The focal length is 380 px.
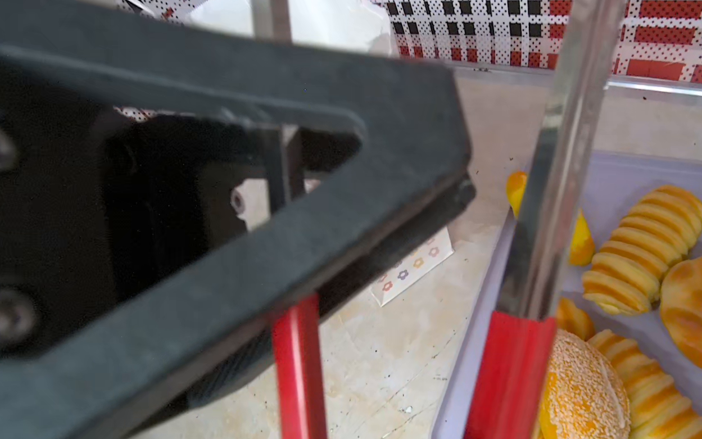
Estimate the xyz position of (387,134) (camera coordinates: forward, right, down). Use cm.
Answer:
(5.5, 0.6, -1.1)

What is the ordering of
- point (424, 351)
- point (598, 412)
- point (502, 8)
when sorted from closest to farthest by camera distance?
point (598, 412) < point (424, 351) < point (502, 8)

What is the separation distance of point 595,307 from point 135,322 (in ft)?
1.32

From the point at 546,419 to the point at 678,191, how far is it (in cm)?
25.9

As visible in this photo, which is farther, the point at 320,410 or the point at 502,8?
the point at 502,8

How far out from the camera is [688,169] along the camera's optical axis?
0.37 meters

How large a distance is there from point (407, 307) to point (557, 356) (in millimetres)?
199

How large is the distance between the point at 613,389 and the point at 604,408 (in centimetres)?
2.4

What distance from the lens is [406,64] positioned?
0.06 meters

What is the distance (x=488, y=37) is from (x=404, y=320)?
1.518 feet

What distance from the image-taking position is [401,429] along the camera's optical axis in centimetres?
36.7

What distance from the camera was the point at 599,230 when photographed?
0.38m

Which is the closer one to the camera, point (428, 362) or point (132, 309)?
point (132, 309)

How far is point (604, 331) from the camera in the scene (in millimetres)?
299

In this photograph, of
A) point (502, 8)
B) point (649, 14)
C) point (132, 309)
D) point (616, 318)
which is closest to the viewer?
point (132, 309)

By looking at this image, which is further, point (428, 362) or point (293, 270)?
point (428, 362)

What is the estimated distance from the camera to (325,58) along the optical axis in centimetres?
5.8

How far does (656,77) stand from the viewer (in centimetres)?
48.7

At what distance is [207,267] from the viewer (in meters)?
0.05

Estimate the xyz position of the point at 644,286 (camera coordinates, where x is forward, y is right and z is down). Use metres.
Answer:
(0.304, 0.268, 0.056)

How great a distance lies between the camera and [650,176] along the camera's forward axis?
38.9 cm

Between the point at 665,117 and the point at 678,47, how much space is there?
103 millimetres

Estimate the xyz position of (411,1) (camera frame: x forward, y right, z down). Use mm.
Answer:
(657, 108, -339)
